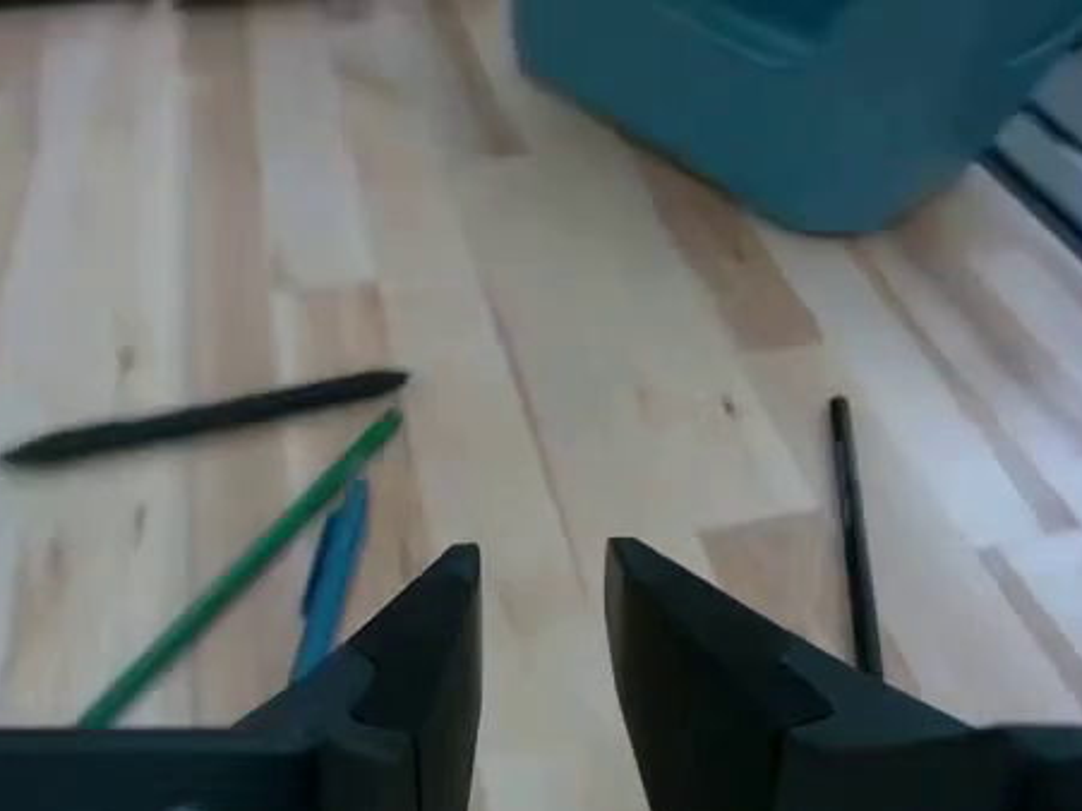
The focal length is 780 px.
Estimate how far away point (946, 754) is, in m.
0.04
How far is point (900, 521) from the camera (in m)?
0.27
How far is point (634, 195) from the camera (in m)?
0.38
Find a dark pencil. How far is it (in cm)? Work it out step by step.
Pixel: (116, 435)
Opposite edges: (0, 459), (407, 376)
Size in pixels = sqrt((407 - 0)**2 + (459 - 376)**2) = 415 px
Actual size ~ 14.5 cm
Distance from the camera = focal length * actual size / size in pixels = 780 * 14.5 / 415 = 27.3 cm
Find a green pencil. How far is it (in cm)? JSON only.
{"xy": [164, 649], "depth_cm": 23.1}
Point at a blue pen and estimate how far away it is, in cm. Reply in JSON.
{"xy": [334, 560], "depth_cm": 25.0}
